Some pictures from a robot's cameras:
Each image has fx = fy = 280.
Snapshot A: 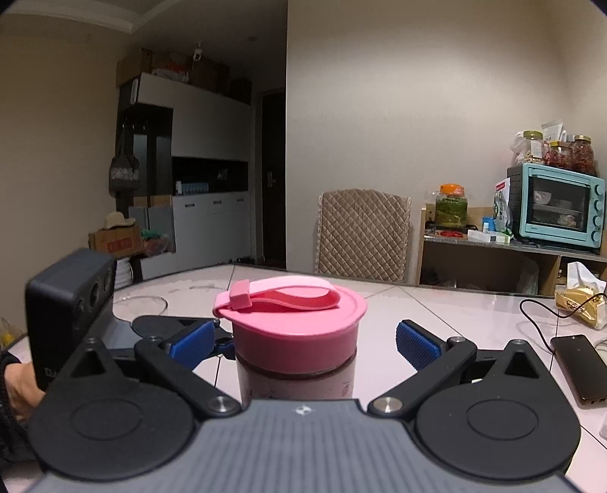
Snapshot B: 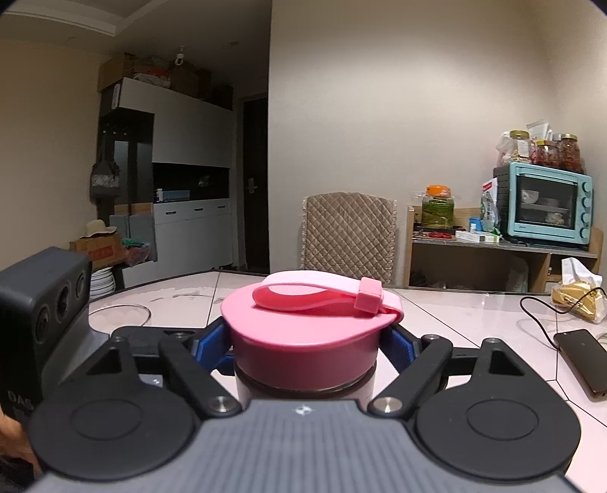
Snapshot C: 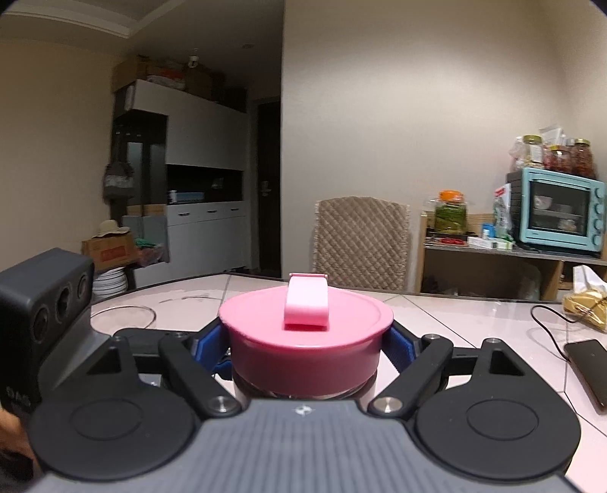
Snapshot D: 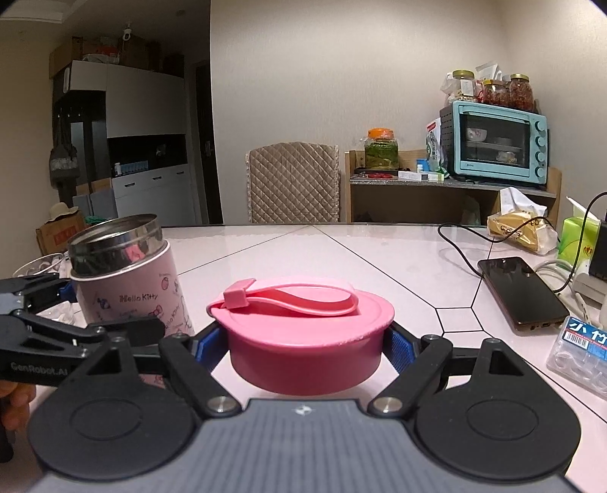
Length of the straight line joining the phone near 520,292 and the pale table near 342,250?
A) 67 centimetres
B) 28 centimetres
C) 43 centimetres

B)

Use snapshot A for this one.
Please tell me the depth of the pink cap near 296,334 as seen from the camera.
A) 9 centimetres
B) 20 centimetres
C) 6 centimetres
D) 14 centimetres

D)

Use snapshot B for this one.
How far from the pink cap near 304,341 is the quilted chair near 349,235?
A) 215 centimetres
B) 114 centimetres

B)

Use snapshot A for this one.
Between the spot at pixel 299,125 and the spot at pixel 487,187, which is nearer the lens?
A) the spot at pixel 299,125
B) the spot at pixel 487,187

B)

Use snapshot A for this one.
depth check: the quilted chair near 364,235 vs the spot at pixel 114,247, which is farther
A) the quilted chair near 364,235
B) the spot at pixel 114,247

B)

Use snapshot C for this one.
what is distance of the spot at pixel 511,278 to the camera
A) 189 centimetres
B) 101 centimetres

B)

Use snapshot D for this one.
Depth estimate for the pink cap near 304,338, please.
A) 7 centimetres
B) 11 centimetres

B)

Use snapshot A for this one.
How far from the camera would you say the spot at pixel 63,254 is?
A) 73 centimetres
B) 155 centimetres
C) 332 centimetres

B)

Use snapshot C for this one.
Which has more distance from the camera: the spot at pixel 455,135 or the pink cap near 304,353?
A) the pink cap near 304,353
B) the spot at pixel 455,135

B)

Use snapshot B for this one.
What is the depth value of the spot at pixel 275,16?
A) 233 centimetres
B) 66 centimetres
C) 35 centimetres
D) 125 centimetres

D)

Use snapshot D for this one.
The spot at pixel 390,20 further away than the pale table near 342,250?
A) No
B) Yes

B)

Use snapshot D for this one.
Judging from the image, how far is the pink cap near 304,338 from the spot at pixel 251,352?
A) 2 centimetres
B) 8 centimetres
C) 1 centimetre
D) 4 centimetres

A)

